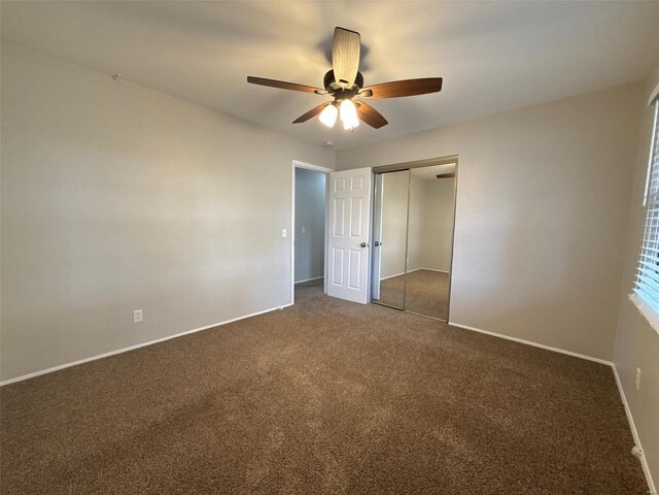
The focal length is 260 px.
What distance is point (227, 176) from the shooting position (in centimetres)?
315

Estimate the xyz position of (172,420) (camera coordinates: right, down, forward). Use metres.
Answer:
(-1.01, 1.11, 1.69)

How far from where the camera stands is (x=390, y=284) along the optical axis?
5.33 meters

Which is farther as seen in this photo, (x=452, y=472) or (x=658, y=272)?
(x=658, y=272)

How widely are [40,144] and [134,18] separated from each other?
126 cm

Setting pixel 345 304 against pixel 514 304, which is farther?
pixel 345 304

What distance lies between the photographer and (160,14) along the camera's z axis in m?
1.61

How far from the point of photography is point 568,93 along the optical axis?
2430 mm

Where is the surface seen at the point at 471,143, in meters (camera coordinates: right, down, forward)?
(1.67, -1.22, 3.10)

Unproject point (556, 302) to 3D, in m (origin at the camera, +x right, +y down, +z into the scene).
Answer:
(2.29, 0.56, 2.65)

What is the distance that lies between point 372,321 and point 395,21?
297 centimetres

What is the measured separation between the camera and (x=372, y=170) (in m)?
4.02

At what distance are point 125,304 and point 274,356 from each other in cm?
151

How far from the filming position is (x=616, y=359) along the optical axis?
230 centimetres

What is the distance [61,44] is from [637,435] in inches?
181

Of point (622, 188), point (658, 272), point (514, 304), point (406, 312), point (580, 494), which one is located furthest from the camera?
point (406, 312)

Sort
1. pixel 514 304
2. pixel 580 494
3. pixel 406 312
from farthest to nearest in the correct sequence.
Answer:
pixel 406 312 > pixel 514 304 > pixel 580 494

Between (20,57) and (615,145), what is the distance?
4848 millimetres

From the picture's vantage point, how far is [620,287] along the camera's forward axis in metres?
2.35

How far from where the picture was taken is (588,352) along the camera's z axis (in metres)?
2.51

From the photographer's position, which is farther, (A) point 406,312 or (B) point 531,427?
(A) point 406,312

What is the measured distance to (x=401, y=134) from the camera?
11.9ft

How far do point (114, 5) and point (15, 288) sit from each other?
2.10 m
